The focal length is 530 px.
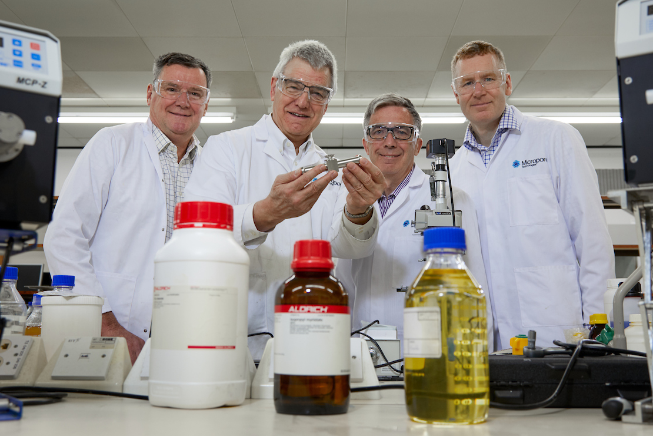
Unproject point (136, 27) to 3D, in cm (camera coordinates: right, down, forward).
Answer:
(-143, -143, 397)

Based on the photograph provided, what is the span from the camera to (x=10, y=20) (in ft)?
13.0

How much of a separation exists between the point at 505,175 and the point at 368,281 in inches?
27.3

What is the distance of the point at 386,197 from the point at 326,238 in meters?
0.58

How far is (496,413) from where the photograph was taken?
0.69 meters

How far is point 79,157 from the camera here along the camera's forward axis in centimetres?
205

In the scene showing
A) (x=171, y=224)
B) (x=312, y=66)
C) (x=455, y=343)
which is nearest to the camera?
(x=455, y=343)

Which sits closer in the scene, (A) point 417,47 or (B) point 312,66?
(B) point 312,66

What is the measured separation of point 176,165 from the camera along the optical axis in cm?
223

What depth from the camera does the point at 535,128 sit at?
218cm

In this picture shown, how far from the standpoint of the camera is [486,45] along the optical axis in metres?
2.18

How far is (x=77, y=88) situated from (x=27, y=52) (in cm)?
491

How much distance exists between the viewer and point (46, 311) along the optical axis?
106 centimetres

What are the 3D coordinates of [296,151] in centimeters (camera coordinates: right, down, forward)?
(-11, -23, 186)

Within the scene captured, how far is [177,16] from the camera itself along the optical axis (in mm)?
3818

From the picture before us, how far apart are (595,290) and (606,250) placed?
0.15m

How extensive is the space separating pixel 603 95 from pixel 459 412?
5493 millimetres

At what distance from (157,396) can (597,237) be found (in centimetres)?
180

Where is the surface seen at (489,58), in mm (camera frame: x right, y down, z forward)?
(663, -649, 2158)

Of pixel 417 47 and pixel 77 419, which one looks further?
pixel 417 47

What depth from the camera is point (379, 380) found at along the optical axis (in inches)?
41.7

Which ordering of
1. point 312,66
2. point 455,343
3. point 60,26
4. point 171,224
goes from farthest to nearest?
point 60,26, point 171,224, point 312,66, point 455,343

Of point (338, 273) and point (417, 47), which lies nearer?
point (338, 273)
